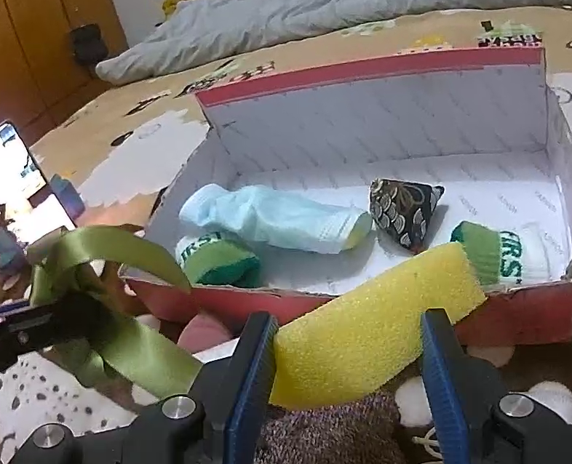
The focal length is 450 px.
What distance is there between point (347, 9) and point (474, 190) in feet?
2.548

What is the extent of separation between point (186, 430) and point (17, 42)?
2.591m

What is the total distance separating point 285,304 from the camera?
228mm

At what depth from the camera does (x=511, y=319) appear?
18.5cm

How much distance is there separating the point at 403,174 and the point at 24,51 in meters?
2.458

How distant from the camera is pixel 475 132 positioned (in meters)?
0.299

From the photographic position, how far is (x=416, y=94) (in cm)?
29.5

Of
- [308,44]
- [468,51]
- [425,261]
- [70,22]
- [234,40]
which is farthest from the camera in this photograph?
[70,22]

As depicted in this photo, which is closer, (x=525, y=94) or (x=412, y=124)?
(x=525, y=94)

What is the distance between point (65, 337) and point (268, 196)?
0.531 ft

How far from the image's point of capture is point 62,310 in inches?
7.08

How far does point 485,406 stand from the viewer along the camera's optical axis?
7.5cm

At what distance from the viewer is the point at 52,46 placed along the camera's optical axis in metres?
2.169

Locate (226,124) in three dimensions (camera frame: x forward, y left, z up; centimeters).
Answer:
(37.4, 5.2, 9.1)

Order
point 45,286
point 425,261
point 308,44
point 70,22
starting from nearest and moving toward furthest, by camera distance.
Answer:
point 425,261
point 45,286
point 308,44
point 70,22

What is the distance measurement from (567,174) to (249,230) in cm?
20.1

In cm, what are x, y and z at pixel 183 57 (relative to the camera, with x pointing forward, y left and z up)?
(111.0, 28.5, 45.5)

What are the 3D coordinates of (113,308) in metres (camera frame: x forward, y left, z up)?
(0.191, 0.079, -0.035)

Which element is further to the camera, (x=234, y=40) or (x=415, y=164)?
(x=234, y=40)

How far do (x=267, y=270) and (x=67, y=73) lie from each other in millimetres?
2532

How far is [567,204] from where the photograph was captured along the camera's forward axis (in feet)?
0.774

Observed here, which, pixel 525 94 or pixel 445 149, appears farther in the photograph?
pixel 445 149

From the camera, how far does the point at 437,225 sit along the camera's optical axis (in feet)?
0.907
